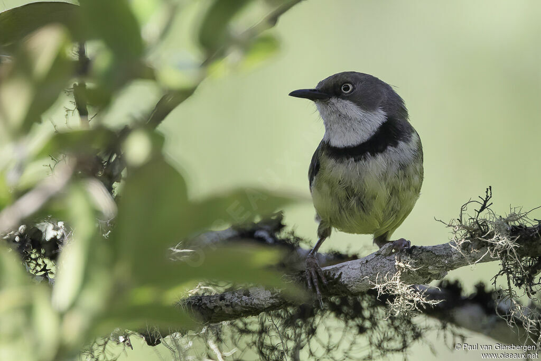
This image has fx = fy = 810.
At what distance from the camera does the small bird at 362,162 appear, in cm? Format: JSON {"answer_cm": 22.3}
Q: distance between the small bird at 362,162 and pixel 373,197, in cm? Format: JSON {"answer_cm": 1.0}
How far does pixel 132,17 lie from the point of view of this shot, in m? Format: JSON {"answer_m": 0.097}
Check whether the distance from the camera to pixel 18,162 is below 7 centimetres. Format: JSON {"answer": false}
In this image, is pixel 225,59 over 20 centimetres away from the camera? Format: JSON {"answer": false}
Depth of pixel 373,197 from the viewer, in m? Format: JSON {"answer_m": 0.223}
